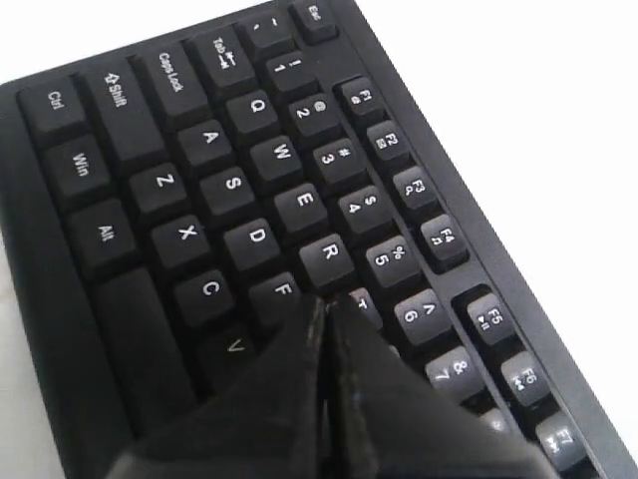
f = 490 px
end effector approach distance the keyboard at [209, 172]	57 millimetres
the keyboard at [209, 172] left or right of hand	left
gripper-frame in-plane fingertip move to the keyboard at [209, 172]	left: 37 millimetres; up: 31 millimetres
